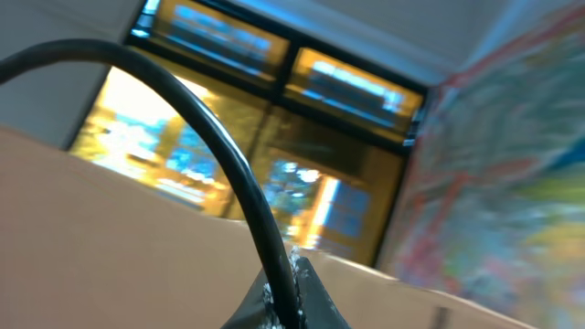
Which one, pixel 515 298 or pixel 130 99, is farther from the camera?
pixel 130 99

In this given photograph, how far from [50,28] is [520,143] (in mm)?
2853

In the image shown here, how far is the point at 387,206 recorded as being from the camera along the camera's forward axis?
2.417 meters

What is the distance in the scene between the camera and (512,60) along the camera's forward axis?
1.603 meters

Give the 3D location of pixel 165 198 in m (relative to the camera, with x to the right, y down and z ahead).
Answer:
(-0.213, 0.056, 0.496)

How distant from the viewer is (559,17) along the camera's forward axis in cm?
139.3

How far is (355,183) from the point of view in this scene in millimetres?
2428

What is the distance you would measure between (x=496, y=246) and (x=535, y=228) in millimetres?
178

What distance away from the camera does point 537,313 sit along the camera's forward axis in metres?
1.005

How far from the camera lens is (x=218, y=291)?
1.601 ft

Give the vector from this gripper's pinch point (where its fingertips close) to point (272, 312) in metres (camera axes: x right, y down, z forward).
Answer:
(-0.003, -0.003, -0.033)

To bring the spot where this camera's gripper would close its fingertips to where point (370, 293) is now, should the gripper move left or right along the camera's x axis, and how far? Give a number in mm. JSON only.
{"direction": "right", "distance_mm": 138}

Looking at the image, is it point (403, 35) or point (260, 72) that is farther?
point (260, 72)

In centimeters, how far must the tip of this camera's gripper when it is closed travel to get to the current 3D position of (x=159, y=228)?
45.5

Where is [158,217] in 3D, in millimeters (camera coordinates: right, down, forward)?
(-223, 86, 489)

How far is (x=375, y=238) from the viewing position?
2.373m

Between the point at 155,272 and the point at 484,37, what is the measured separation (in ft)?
7.641

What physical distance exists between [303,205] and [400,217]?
73.3cm

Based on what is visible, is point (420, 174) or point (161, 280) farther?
point (420, 174)

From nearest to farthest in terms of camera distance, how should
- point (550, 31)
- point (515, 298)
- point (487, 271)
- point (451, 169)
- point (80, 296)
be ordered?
point (80, 296) → point (515, 298) → point (487, 271) → point (550, 31) → point (451, 169)

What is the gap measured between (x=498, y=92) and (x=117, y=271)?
191.9cm

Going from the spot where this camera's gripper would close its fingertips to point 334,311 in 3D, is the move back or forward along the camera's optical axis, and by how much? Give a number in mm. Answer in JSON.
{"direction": "back", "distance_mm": 35}

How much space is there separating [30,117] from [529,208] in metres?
2.864

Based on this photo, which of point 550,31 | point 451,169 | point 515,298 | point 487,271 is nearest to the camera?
point 515,298

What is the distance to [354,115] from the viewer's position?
2.457 m

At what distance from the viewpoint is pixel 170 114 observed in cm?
223.8

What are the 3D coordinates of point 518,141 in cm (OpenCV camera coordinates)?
(104.6, -11.1, 136.3)
